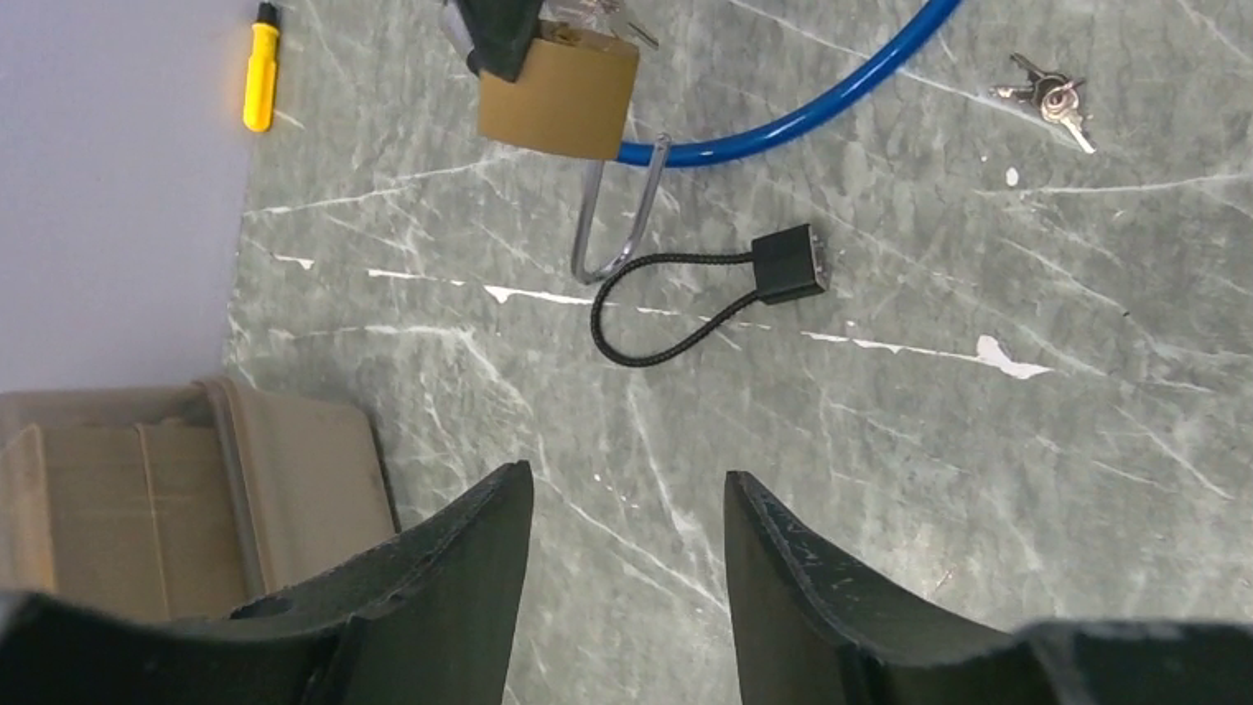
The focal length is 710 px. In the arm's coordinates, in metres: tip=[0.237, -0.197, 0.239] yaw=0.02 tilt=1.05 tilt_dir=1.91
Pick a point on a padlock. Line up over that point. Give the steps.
Padlock: at (557, 96)
Spot straight below the gripper: (863, 471)
Offset right in the picture ≈ -0.079 m
Offset up in the picture ≈ 0.139 m
Picture right, in the arm's axes = (cos(yaw), sin(yaw)) = (cos(0.02), sin(0.02)) = (1.000, 0.020)
Picture up, in the arm's axes = (-sin(yaw), cos(yaw)) = (-0.020, 1.000)
Move = offset right × picture right + offset up × picture up = -0.079 × (1.000, 0.020) + 0.139 × (-0.020, 1.000) = (-0.082, 0.137) m
New position = tip + move = (0.237, -0.197) + (-0.082, 0.137) = (0.155, -0.060) m
Distance to move = √((-0.082)² + 0.137²) = 0.160 m
Already lined up (within 0.02 m)? 0.160 ≥ 0.02, so no
